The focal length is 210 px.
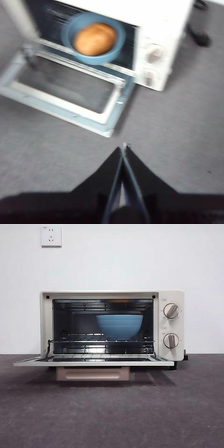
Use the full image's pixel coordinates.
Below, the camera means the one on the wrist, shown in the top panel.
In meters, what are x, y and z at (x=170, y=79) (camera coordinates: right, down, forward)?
(0.154, -0.085, 0.545)

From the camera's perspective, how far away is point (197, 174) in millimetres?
443

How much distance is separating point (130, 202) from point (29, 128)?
445 millimetres

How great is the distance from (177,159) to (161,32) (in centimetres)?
26.9

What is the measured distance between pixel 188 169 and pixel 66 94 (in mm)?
339

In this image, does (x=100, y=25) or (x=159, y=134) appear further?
(x=159, y=134)

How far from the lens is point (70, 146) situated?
0.48 metres

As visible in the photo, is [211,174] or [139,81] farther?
[139,81]

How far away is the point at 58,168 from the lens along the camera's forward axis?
1.500 ft

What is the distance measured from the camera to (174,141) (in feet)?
1.56

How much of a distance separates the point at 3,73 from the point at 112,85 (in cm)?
26.0

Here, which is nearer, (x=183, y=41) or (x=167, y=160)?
(x=167, y=160)

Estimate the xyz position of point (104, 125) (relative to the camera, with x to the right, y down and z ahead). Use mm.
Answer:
(-16, 29, 447)

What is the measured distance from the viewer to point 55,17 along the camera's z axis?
1.578ft

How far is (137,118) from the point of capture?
50.2 cm

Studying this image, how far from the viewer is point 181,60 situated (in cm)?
56.9

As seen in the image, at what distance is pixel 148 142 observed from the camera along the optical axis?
47.5 centimetres
